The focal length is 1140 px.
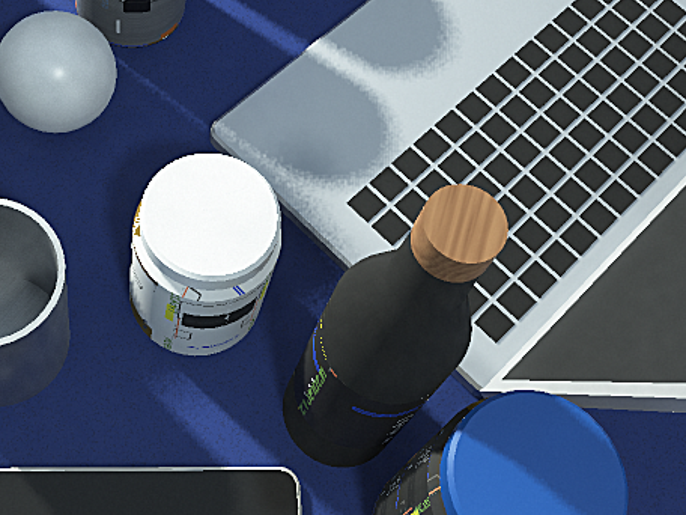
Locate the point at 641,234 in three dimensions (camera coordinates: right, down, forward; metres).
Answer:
(0.166, -0.013, 0.655)

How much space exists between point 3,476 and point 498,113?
34.7 cm

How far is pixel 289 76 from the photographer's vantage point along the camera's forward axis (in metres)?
0.67

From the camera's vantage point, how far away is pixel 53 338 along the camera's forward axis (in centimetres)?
53.1

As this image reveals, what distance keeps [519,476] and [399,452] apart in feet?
0.48

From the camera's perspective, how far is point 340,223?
0.63 m

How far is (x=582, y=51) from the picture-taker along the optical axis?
71.2cm

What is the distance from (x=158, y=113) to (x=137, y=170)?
0.04m

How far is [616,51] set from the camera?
717 millimetres

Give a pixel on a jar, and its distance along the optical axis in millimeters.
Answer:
(203, 253), 512 millimeters

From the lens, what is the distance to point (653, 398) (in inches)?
19.66

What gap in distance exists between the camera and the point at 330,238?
2.065 feet

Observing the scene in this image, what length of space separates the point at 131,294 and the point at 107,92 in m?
0.11

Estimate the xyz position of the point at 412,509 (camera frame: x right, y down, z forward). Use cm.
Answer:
(2.9, 10.7, 49.7)

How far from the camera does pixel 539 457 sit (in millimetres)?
468
